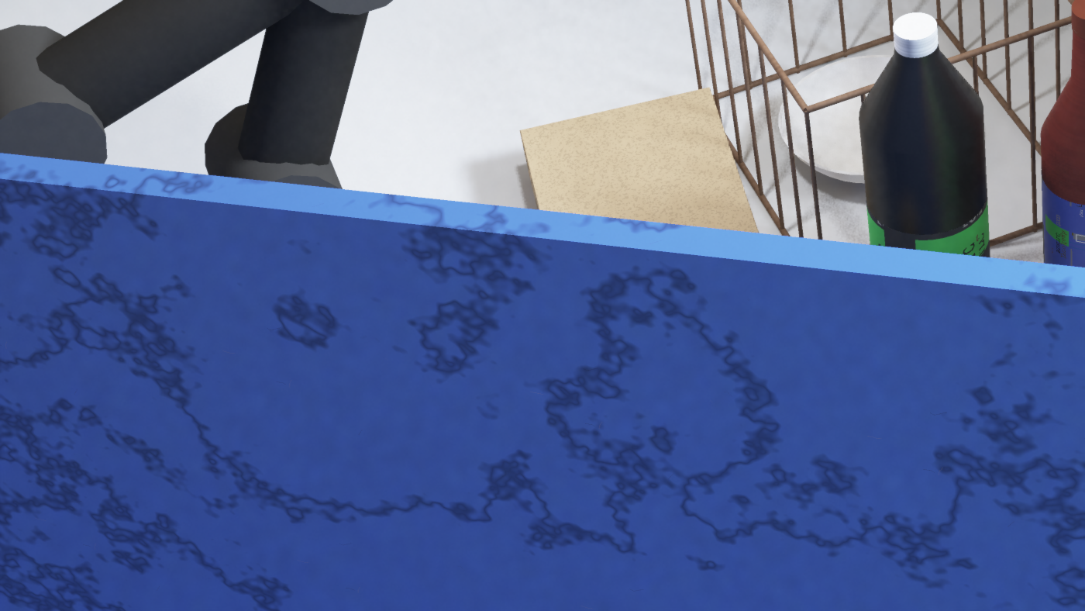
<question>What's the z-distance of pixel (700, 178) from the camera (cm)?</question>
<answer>201</answer>
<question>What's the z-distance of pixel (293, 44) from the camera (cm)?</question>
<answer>186</answer>
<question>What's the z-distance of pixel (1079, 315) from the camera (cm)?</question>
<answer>117</answer>
